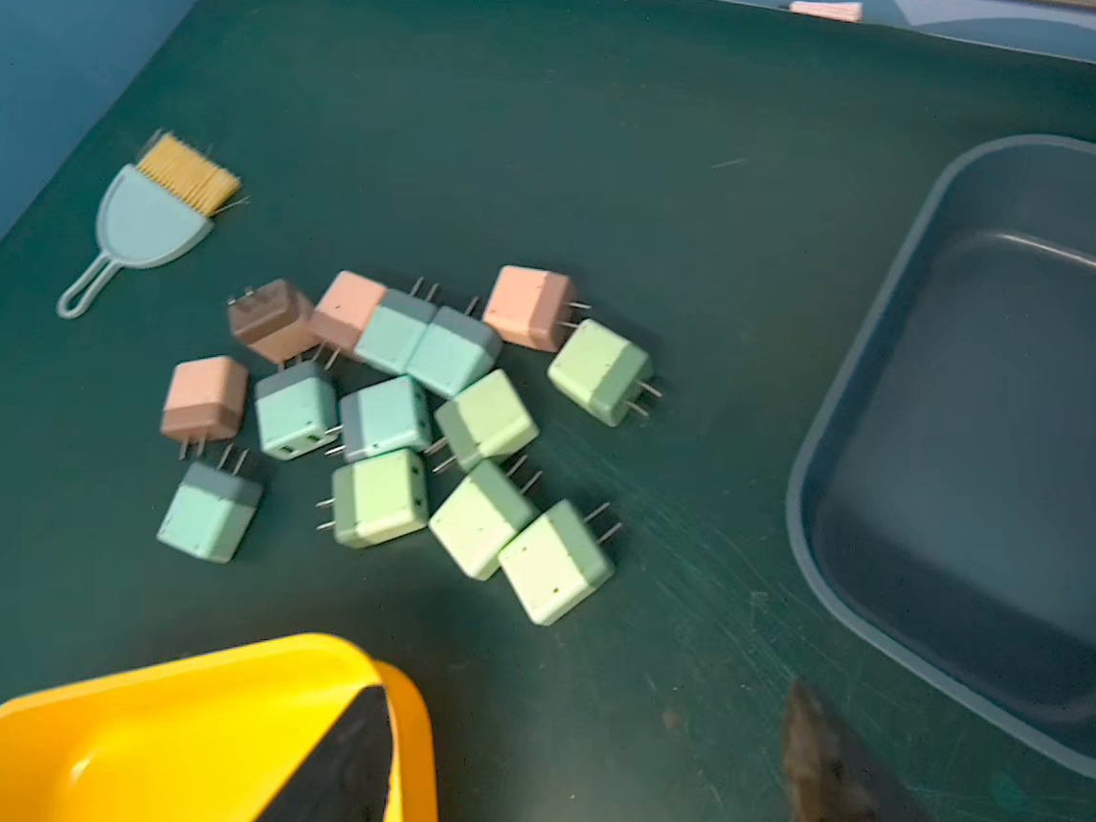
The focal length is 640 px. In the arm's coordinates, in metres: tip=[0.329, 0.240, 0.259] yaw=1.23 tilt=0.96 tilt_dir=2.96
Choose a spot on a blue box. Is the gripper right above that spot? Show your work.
Blue box: at (1048, 419)
Where the gripper would land: (683, 732)
Offset right in the picture ~ 0.191 m
Offset up in the picture ~ 0.132 m
Picture right, in the arm's axes = (cos(yaw), sin(yaw)) = (cos(1.23), sin(1.23)) = (0.334, 0.942)
Picture up, in the arm's axes = (-sin(yaw), cos(yaw)) = (-0.942, 0.334)
Move = offset right * picture right + offset up * picture up = 0.191 * (0.334, 0.942) + 0.132 * (-0.942, 0.334) = (-0.061, 0.224) m
New position = tip + move = (0.329, 0.240) + (-0.061, 0.224) = (0.268, 0.464) m
Length of the move = sqrt((-0.061)**2 + 0.224**2) = 0.232 m
Lined up (within 0.02 m)? 0.232 >= 0.02, so no
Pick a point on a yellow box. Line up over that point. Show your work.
Yellow box: at (100, 798)
Where the gripper would land: (683, 732)
Offset right in the picture ~ -0.319 m
Offset up in the picture ~ -0.035 m
Picture right, in the arm's axes = (cos(yaw), sin(yaw)) = (cos(1.23), sin(1.23)) = (0.334, 0.942)
Picture up, in the arm's axes = (-sin(yaw), cos(yaw)) = (-0.942, 0.334)
Move = offset right * picture right + offset up * picture up = -0.319 * (0.334, 0.942) + (-0.035) * (-0.942, 0.334) = (-0.074, -0.312) m
New position = tip + move = (0.329, 0.240) + (-0.074, -0.312) = (0.255, -0.072) m
Length of the move = sqrt((-0.074)**2 + (-0.312)**2) = 0.321 m
Lined up before moving (within 0.02 m)? 0.321 >= 0.02, so no
